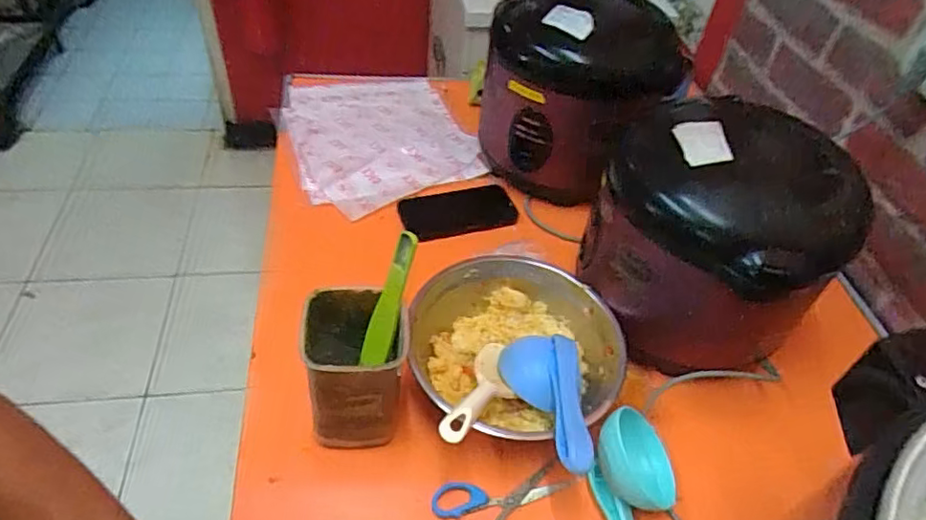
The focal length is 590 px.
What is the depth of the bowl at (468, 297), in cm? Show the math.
Endpoints: (407, 353), (626, 352)
True size ≈ 24.6 cm
Size in the image = √((626 - 407)² + (353 - 352)²) = 219 px
Distance = focal length × true size / size in the image = 590 × 24.6 / 219 = 66.3 cm
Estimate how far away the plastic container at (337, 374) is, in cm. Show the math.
Endpoints: (353, 286), (353, 448)
True size ≈ 15.9 cm
Size in the image = 448 - 286 = 162 px
Distance = focal length × true size / size in the image = 590 × 15.9 / 162 = 57.9 cm
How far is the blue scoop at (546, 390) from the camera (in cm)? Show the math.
Endpoints: (553, 334), (574, 473)
True size ≈ 14.1 cm
Size in the image = √((574 - 553)² + (473 - 334)²) = 141 px
Distance = focal length × true size / size in the image = 590 × 14.1 / 141 = 59.0 cm
